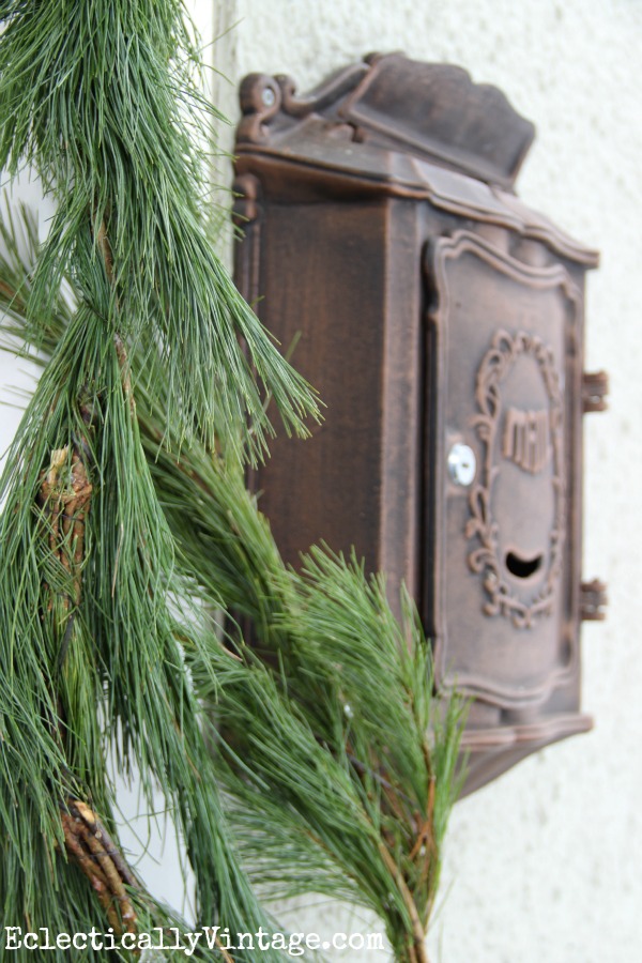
Question: Tell me how far into the scene the decorative scroll ornament @ (x=517, y=453) sits, measured from the camera. Give it in m. Round it.
Answer: 1.00 m

Question: Estimate depth: the wall-mounted mailbox @ (x=428, y=375). Give it in m. Round it.
Answer: 0.95 m

Question: Tell me the distance between the mailbox lid @ (x=396, y=143) and the brown branch stub @ (x=65, y=517). Give it in m. Round it.
Answer: 0.39 m

